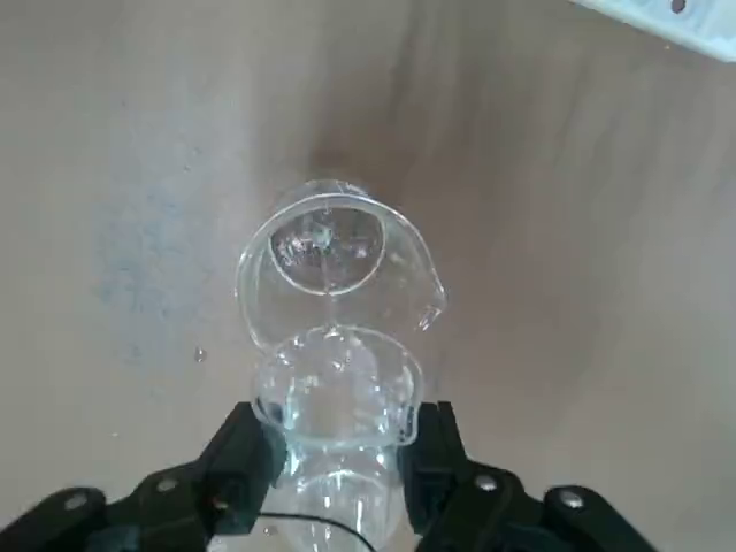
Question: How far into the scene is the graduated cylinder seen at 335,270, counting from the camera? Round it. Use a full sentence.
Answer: The distance between the camera and the graduated cylinder seen at 335,270 comes out to 11 inches.

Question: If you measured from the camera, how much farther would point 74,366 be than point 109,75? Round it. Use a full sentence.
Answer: From the viewpoint, point 74,366 is farther than point 109,75 by approximately 2 inches.

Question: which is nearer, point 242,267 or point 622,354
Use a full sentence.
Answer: Of point 242,267 and point 622,354, the camera is closer to point 242,267.

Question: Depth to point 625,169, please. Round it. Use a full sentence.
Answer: Relative to the camera, point 625,169 sits at a depth of 11 inches.

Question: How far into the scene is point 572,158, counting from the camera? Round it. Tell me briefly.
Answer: Point 572,158 sits 11 inches from the camera.

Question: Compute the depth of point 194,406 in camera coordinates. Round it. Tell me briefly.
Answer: The photo places point 194,406 at a depth of 11 inches.

